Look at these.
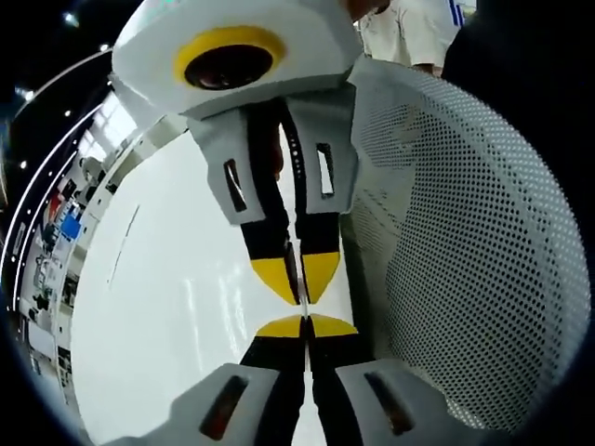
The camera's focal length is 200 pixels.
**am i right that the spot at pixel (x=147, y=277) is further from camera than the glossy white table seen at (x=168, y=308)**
Yep

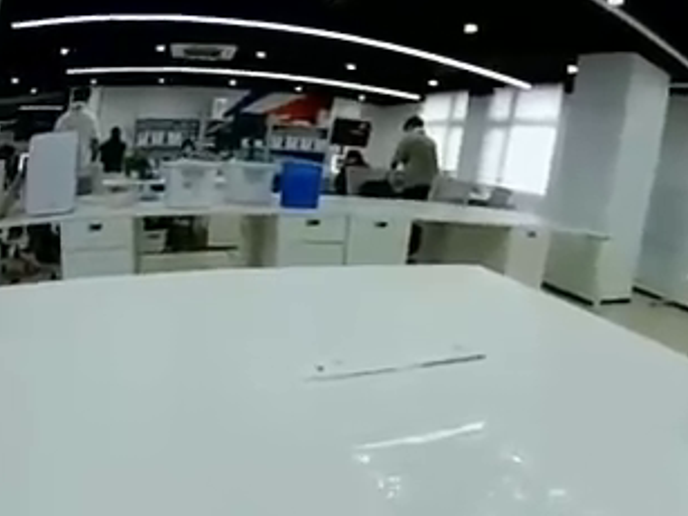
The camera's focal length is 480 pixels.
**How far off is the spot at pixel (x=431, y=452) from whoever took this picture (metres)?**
Approx. 0.454 meters

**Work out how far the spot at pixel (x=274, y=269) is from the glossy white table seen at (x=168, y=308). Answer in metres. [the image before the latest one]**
Approx. 0.238 meters

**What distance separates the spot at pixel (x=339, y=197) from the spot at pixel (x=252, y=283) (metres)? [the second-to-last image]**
Approx. 0.165 meters

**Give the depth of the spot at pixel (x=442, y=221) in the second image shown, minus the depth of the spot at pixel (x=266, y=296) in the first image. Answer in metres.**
2.713 meters

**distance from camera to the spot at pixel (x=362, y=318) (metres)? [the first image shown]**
Approx. 0.165 meters

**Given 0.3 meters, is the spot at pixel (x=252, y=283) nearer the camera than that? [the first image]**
Yep

